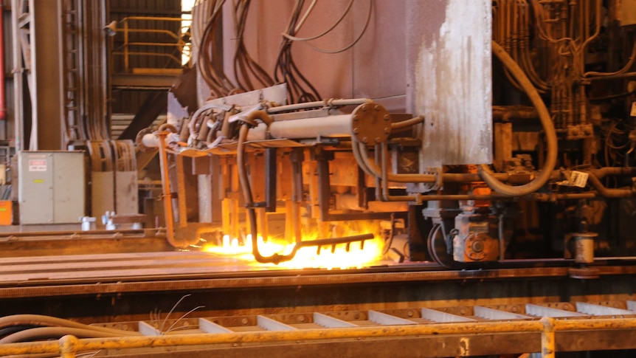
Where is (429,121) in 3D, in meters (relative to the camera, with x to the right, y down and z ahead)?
(0.70, -0.37, 4.95)

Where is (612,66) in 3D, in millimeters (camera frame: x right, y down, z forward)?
(2040, -776, 5398)

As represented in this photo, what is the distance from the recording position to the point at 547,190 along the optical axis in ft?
16.2

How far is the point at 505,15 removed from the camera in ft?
16.5

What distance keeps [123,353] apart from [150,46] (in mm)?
19977

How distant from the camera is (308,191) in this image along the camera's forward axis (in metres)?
7.23

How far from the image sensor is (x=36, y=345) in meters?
2.96

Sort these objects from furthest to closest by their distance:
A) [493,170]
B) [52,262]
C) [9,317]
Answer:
[52,262] → [493,170] → [9,317]

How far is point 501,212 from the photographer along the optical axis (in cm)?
500

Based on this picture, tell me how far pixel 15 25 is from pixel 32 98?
1883 mm

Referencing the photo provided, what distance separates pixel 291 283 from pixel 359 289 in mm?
474

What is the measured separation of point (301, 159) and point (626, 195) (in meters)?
2.53

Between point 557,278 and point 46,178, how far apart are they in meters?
11.0

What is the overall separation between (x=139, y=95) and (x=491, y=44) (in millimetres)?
19833

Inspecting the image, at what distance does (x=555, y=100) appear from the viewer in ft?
16.5

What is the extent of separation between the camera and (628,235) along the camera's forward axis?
543cm

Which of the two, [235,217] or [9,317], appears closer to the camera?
[9,317]

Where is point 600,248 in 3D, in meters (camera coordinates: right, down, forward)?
(1.97, 0.48, 5.44)

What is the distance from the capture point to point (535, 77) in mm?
5047

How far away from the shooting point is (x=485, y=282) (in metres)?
5.18

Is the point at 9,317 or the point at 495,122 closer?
the point at 9,317

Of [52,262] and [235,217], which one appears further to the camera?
[235,217]

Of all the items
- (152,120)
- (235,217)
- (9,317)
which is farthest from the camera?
(152,120)
